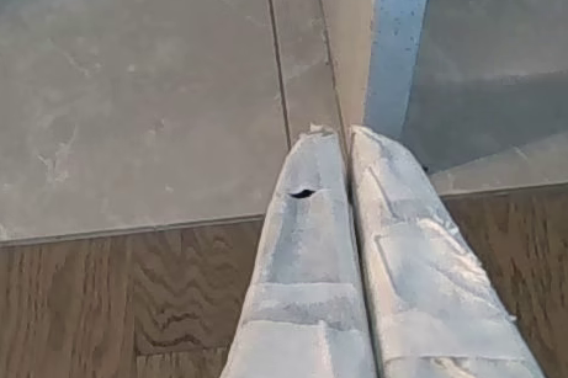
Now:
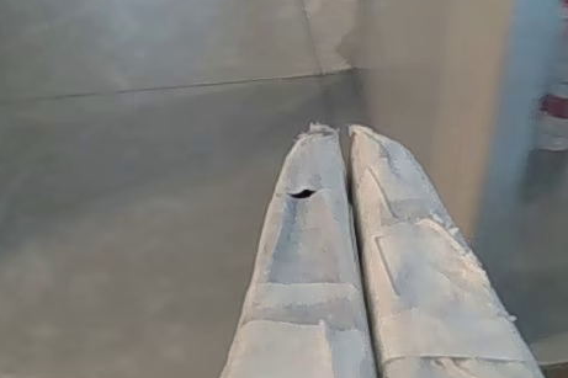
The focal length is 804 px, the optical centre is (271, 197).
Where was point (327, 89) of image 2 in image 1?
out of view
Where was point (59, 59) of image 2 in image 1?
out of view
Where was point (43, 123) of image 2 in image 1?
out of view
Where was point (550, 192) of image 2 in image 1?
out of view
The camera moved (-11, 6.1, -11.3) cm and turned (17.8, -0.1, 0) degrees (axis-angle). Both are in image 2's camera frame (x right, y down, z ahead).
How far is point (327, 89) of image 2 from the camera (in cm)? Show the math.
In image 1: out of view, so can't triangulate
Estimated depth ≈ 133.8 cm
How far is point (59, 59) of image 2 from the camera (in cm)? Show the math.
In image 1: out of view, so can't triangulate
Estimated depth ≈ 143.0 cm
